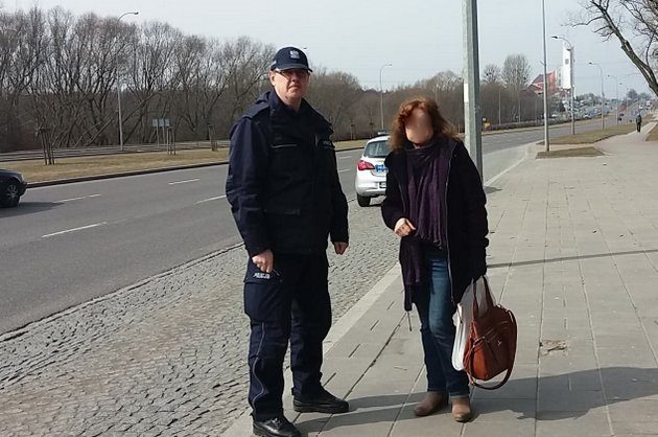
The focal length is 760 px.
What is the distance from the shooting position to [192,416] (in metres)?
4.48

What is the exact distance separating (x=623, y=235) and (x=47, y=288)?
752 cm

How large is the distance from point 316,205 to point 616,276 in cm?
484

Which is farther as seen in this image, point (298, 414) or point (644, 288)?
point (644, 288)

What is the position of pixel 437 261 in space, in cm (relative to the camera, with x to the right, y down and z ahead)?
(58, 23, 410)

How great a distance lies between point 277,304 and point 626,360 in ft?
8.17

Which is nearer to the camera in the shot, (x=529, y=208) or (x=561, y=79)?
(x=529, y=208)

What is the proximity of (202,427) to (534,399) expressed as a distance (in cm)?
189

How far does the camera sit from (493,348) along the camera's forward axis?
13.3 ft

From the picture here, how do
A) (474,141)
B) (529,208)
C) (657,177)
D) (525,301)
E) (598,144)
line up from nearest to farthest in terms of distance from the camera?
(525,301) < (474,141) < (529,208) < (657,177) < (598,144)

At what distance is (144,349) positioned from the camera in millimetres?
6051

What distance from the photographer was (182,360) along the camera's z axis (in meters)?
5.73

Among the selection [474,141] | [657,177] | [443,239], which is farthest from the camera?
[657,177]

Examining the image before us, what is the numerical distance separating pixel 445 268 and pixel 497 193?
14287 millimetres

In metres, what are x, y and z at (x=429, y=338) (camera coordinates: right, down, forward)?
(0.56, 0.67, 4.26)

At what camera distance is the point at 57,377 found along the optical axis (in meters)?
5.45

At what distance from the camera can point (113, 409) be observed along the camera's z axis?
15.5ft

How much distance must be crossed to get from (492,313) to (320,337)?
962 mm

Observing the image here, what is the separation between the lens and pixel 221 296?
8000 mm

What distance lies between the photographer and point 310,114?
4066 millimetres

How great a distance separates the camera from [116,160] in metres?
44.1

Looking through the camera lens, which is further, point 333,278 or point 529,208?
point 529,208

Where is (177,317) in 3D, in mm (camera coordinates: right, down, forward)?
(-1418, 921, 7105)
